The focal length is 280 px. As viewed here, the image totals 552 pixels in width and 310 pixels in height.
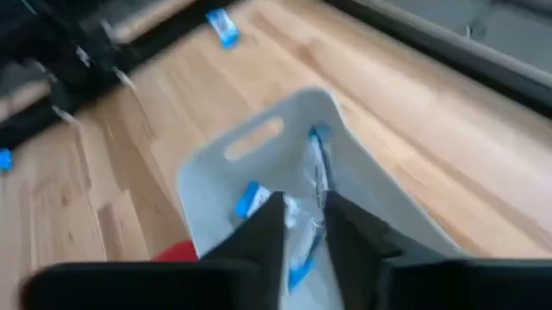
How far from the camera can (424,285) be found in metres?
0.043

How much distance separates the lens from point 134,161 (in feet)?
1.162

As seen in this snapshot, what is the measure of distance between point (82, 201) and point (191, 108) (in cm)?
17.8

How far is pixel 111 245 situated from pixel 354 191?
25.9 cm

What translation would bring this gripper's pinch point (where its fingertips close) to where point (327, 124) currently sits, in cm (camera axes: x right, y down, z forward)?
(2.8, -4.4, 12.6)

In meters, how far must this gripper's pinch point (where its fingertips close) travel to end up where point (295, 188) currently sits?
0.155

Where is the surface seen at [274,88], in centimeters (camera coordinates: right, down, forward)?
(-0.8, -8.5, 35.3)

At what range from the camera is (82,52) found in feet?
1.392

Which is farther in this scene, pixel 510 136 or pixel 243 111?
pixel 243 111

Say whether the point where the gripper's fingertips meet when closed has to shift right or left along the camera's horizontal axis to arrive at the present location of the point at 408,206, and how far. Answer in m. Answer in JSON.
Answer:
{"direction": "right", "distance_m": 0.082}

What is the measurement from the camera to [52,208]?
1.152 feet

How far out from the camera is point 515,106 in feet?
0.832

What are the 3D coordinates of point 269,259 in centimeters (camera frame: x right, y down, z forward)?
(-0.3, 2.3, 6.1)

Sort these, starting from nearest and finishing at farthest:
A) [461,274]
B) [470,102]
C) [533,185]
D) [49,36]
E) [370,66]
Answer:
[461,274] → [533,185] → [470,102] → [370,66] → [49,36]

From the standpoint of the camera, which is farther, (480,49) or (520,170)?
(480,49)

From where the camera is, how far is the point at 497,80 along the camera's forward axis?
26.1 cm

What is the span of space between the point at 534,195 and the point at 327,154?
0.161 metres

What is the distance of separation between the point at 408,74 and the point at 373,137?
0.090 meters

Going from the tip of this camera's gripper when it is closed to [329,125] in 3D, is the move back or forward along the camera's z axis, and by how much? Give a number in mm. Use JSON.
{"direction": "forward", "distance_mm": 125}

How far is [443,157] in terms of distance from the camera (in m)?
0.248

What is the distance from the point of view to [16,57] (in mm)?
366

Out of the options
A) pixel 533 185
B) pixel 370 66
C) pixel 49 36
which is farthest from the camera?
pixel 49 36

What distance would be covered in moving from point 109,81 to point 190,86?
0.153m

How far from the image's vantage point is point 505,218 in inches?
8.28

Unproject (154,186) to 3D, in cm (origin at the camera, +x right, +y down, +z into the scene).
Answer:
(-14.7, 3.6, 32.3)

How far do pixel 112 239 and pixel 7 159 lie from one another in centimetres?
27.3
